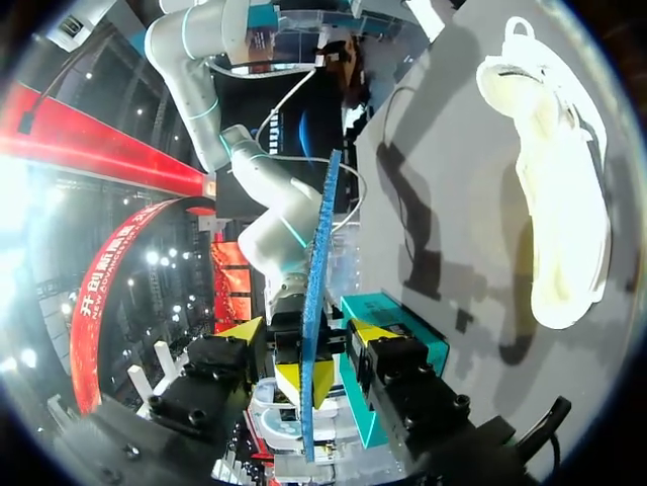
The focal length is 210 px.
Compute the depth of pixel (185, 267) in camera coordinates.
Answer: 555 centimeters.
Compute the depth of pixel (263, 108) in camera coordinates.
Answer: 208 centimeters.
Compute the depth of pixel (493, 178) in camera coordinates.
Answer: 22 centimeters.
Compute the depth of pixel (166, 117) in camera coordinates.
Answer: 401 centimeters.
